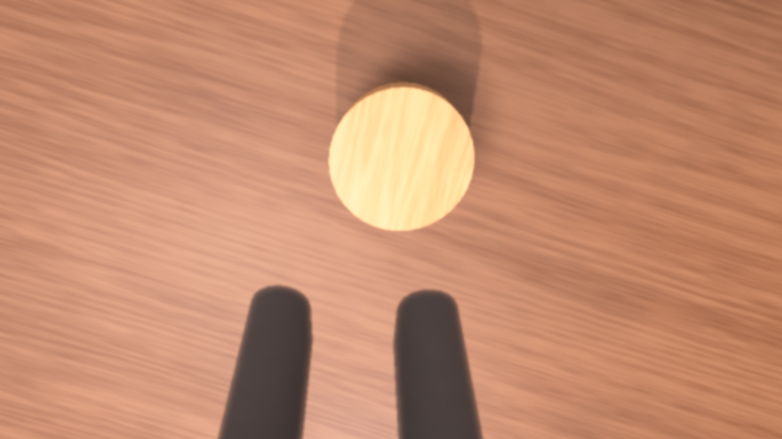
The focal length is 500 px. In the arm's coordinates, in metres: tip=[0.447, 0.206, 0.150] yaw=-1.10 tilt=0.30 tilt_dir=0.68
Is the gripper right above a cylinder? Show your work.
Cylinder: pixel (401, 156)
Where the gripper would land: (375, 169)
Gap right in the image ≈ 0.010 m
Gap up in the image ≈ 0.005 m
Image right, in the arm's axes = (cos(yaw), sin(yaw)) = (cos(-1.10), sin(-1.10)) = (0.454, -0.891)
Image up, in the arm's axes = (-sin(yaw), cos(yaw)) = (0.891, 0.454)
Move = gap right * image right + gap up * image up = 0.010 * (0.454, -0.891) + 0.005 * (0.891, 0.454) = (0.009, -0.007) m
Target = tip + move = (0.447, 0.206) + (0.009, -0.007) = (0.456, 0.199) m
Distance to move = sqrt(0.009^2 + (-0.007)^2) = 0.011 m
Lined up (within 0.02 m)? 0.011 < 0.02, so yes
